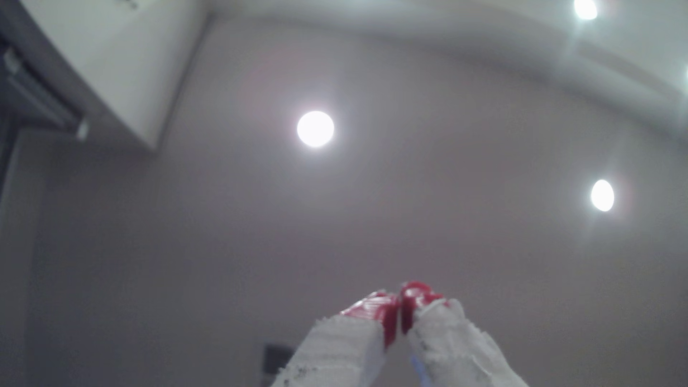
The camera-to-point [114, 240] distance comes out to 35.1 centimetres.
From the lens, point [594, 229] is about 40.6 centimetres away.
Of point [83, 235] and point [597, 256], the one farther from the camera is point [597, 256].
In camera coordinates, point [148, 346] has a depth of 34.1 centimetres.
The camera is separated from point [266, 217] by 37.1 centimetres.
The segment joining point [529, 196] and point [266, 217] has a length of 24.5 centimetres.
